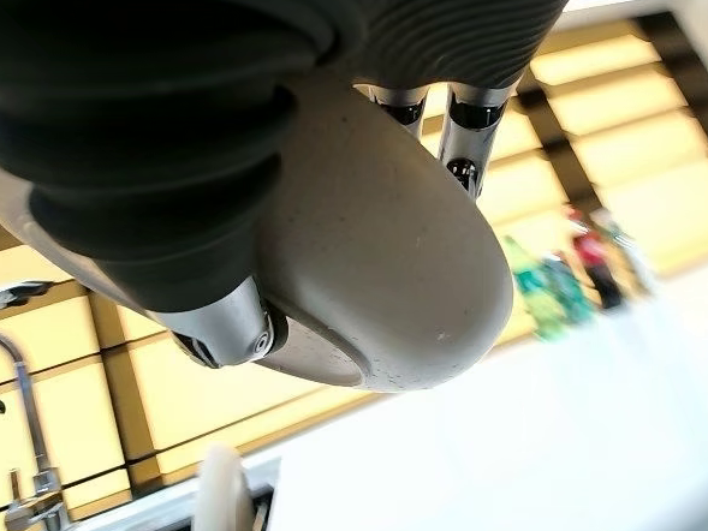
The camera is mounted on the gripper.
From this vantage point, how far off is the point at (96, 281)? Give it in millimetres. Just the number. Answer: 96
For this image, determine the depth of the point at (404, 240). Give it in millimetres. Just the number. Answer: 91
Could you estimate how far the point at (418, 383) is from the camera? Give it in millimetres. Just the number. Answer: 108
